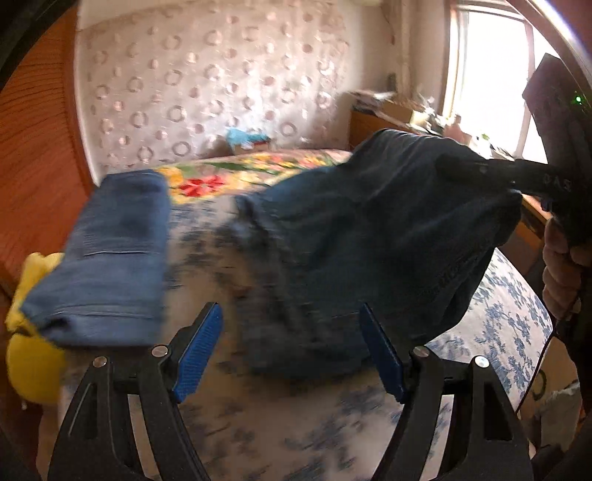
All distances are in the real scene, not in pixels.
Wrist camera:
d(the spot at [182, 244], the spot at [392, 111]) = 71.0in
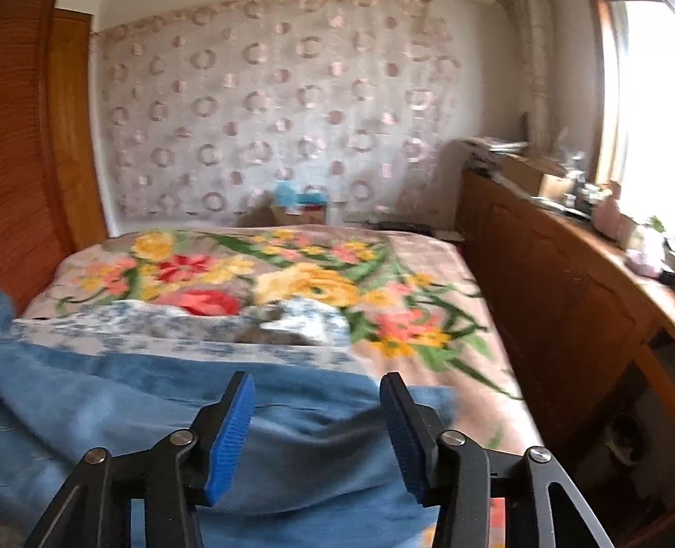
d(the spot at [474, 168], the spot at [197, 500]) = 75.3in
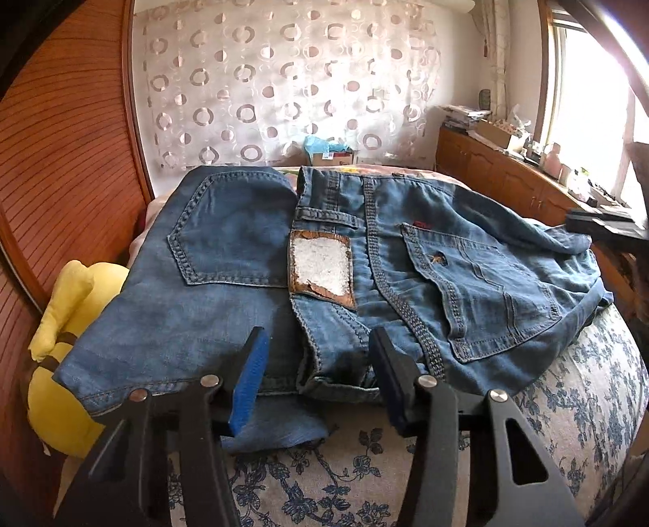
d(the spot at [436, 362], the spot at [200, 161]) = 74.9in
